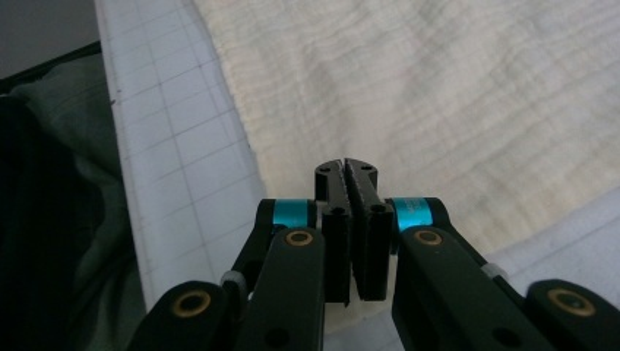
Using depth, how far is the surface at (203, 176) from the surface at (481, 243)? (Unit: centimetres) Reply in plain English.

The direct distance between the surface at (203, 176) and the surface at (481, 243) works out to 11.0 centimetres.

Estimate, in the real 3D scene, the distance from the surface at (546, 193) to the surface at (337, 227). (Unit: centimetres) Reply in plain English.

The real-world distance between the surface at (546, 193) and the surface at (337, 227) is approximately 8.5 centimetres.

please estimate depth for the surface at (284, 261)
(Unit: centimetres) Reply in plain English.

From the viewpoint of this photo, the surface at (284, 261) is 6.2 centimetres away.

